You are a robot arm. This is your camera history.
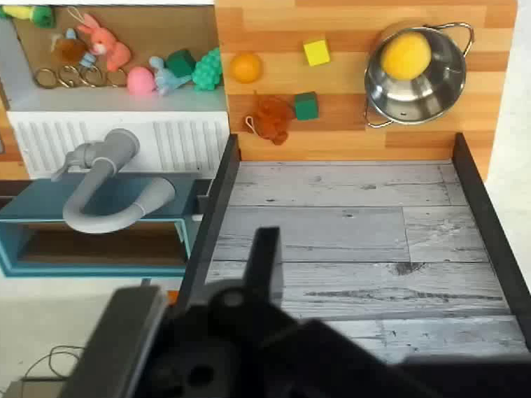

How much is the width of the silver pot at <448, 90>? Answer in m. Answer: 0.135 m
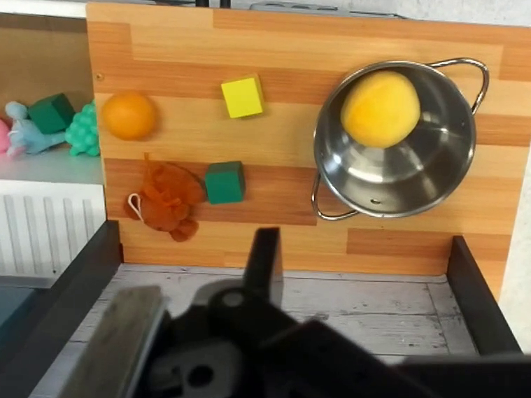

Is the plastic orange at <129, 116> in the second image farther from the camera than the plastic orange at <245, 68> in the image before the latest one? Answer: no
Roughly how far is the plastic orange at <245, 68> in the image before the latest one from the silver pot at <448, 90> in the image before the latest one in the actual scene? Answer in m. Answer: 0.276 m
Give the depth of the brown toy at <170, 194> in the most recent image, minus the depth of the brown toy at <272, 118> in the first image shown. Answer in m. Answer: -0.266 m
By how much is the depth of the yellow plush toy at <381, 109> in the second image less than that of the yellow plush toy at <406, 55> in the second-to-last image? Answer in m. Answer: 0.250 m
